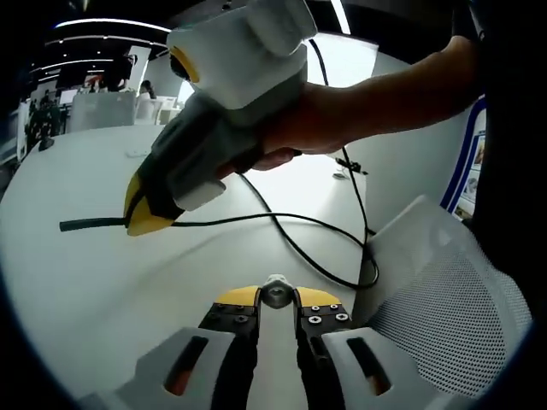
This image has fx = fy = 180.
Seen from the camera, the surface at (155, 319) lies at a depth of 0.106 m.
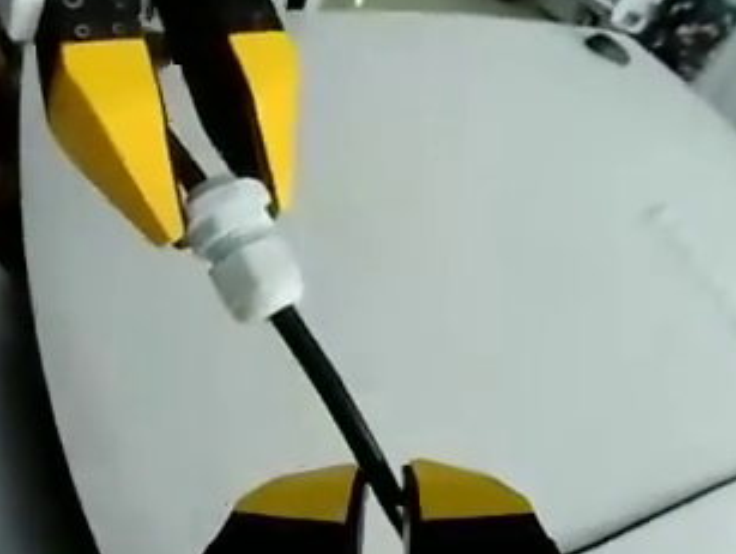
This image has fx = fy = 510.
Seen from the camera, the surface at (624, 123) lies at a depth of 0.650 m.
